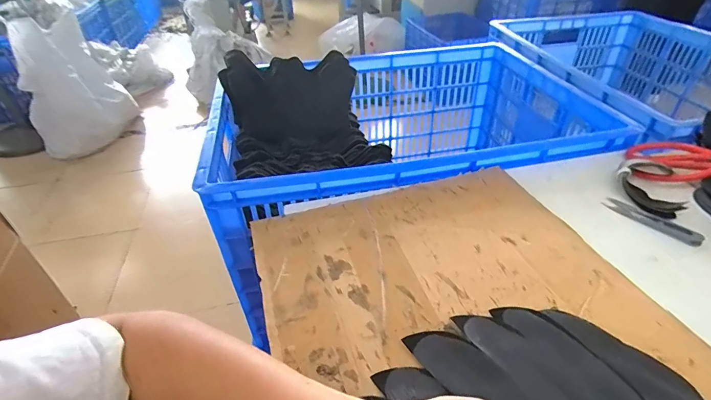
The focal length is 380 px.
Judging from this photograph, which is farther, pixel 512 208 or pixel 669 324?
pixel 512 208

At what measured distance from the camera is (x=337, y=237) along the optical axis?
0.45 meters

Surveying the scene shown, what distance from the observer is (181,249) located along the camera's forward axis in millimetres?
1648

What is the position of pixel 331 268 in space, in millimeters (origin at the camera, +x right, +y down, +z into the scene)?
(-26, 74, 416)

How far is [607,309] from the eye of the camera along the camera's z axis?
359mm

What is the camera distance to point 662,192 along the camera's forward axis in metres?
0.50

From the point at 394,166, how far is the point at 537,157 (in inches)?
8.75

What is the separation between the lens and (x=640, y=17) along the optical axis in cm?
113.6

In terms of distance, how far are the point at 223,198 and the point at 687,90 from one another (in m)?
1.21

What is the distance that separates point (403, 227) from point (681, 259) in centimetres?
29.9

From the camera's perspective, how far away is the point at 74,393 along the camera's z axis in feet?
0.77

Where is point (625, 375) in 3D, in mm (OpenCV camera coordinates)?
(216, 141, 306)

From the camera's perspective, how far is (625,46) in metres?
1.19

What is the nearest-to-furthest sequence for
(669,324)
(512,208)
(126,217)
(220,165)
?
(669,324)
(512,208)
(220,165)
(126,217)

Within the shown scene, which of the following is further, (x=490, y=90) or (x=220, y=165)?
(x=490, y=90)

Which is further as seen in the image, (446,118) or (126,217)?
(126,217)

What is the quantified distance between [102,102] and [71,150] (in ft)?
1.14

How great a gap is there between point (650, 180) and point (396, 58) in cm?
59.1

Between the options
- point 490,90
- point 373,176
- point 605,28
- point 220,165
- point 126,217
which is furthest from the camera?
point 126,217

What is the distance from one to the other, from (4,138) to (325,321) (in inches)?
102.56

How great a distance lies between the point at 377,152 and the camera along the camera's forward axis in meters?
0.74

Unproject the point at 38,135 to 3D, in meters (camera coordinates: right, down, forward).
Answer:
(-1.736, -0.354, 2.089)

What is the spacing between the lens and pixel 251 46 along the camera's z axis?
259.1 centimetres
